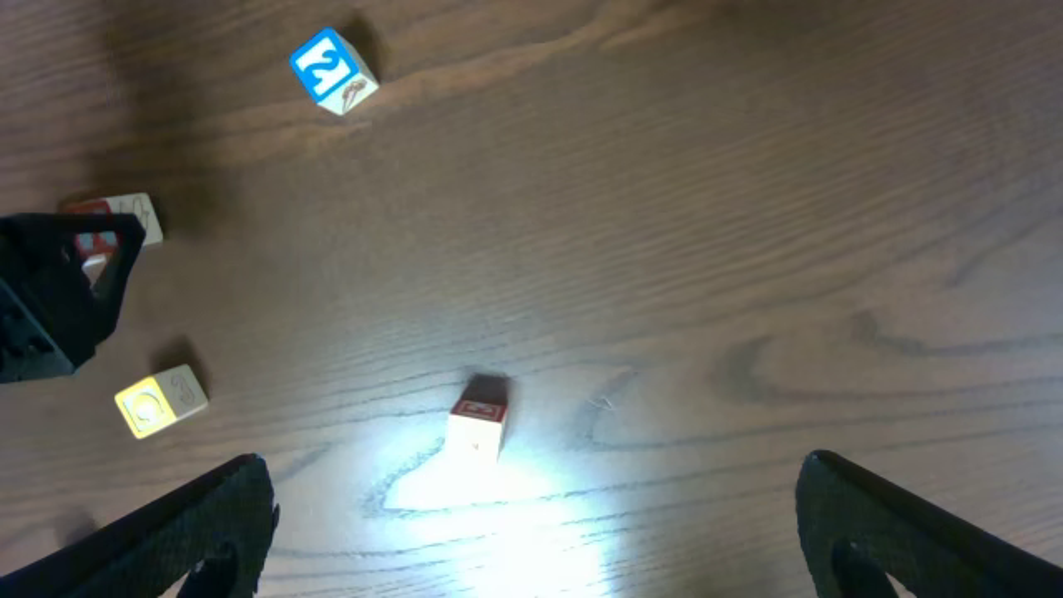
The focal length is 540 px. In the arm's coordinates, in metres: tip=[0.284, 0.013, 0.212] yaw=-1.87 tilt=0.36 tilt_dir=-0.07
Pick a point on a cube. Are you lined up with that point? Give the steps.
Cube: pixel (477, 417)
Where the gripper would land: (560, 326)
Error right in the image: about -0.045 m
Error up in the image: about -0.048 m
Image right, in the arm's axes = (cos(yaw), sin(yaw)) = (cos(-1.87), sin(-1.87)) = (-0.295, -0.956)
Image up, in the arm's axes = (-sin(yaw), cos(yaw)) = (0.956, -0.295)
Move = error right * image right + error up * image up = -0.045 * (-0.295, -0.956) + (-0.048) * (0.956, -0.295) = (-0.033, 0.057) m
Goal = tip + move = (0.284, 0.013) + (-0.033, 0.057) = (0.251, 0.070) m
Distance to move = sqrt((-0.033)^2 + 0.057^2) = 0.066 m
Lined up (within 0.02 m)? 0.066 >= 0.02, so no
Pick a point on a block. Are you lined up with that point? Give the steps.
Block: pixel (329, 67)
Where the gripper would land: (560, 326)
Error right in the image: about -0.121 m
Error up in the image: about 0.141 m
Image right, in the arm's axes = (cos(yaw), sin(yaw)) = (cos(-1.87), sin(-1.87)) = (-0.295, -0.956)
Image up, in the arm's axes = (-sin(yaw), cos(yaw)) = (0.956, -0.295)
Move = error right * image right + error up * image up = -0.121 * (-0.295, -0.956) + 0.141 * (0.956, -0.295) = (0.170, 0.074) m
Goal = tip + move = (0.284, 0.013) + (0.170, 0.074) = (0.454, 0.087) m
Distance to move = sqrt(0.170^2 + 0.074^2) = 0.185 m
Lined up (within 0.02 m)? 0.185 >= 0.02, so no
